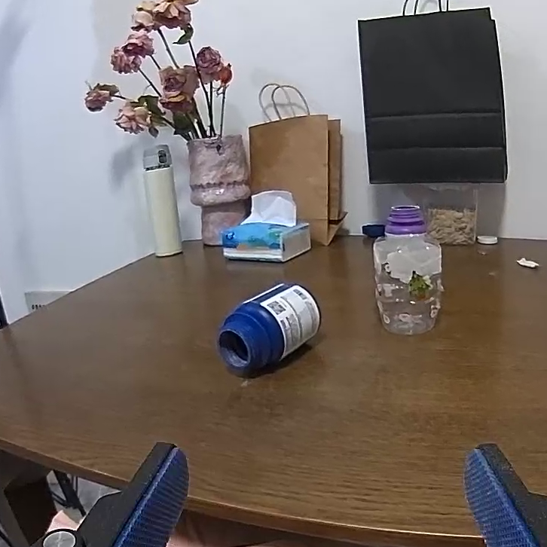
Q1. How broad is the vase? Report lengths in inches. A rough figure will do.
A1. 5 in.

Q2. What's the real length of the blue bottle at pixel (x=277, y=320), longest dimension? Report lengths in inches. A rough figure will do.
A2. 4 in.

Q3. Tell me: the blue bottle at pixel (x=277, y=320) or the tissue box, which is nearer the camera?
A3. The blue bottle.

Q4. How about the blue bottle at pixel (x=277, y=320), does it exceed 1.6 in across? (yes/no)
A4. Yes.

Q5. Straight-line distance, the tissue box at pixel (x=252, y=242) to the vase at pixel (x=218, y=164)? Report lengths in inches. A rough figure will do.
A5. 9 in.

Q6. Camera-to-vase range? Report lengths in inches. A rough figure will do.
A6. 36 in.

